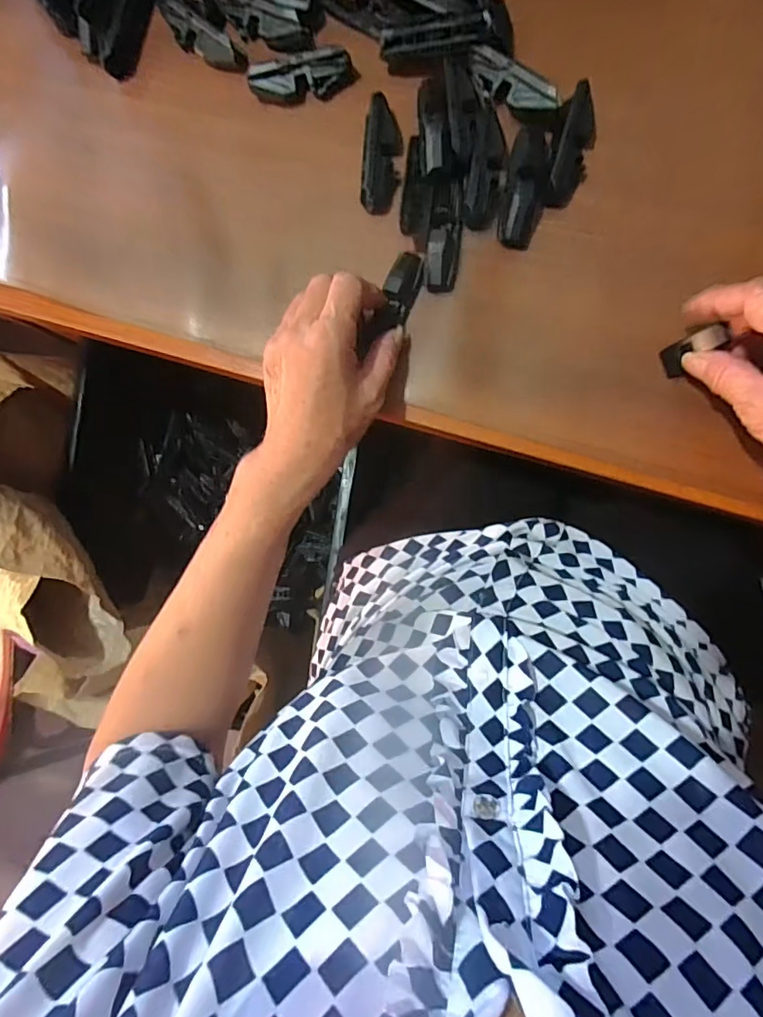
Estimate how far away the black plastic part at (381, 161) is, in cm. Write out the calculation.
Endpoints: (381, 92), (373, 216)
Real span ≈ 8.7 cm
Span in the image = √((381 − 373)² + (216 − 92)²) = 124 px
Focal length ≈ 520 px
Distance = focal length × real span ÷ span in the image = 520 × 8.7 ÷ 124 = 36.5 cm
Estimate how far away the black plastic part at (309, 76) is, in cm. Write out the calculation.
Endpoints: (251, 91), (354, 66)
Real span ≈ 7.5 cm
Span in the image = √((354 − 251)² + (91 − 66)²) = 106 px
Distance = focal length × real span ÷ span in the image = 520 × 7.5 ÷ 106 = 36.8 cm
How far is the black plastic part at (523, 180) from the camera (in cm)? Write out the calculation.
Endpoints: (536, 125), (514, 249)
Real span ≈ 8.3 cm
Span in the image = √((536 − 514)² + (249 − 125)²) = 126 px
Distance = focal length × real span ÷ span in the image = 520 × 8.3 ÷ 126 = 34.3 cm
